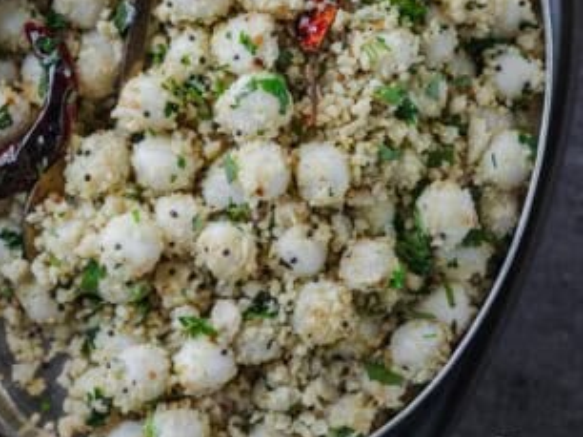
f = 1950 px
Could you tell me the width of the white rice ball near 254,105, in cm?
2.0 centimetres
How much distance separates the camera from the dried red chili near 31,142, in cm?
50.5 centimetres
